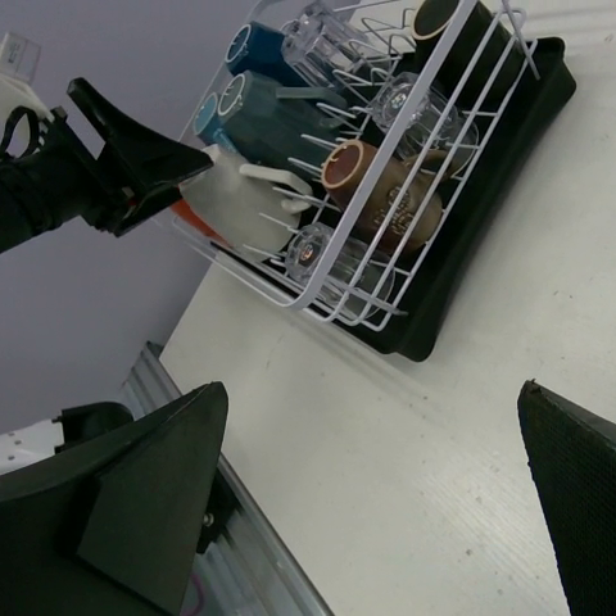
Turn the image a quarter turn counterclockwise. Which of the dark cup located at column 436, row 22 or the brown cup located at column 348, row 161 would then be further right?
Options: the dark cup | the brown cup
the brown cup
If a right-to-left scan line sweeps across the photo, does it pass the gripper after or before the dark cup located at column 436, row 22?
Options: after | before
after
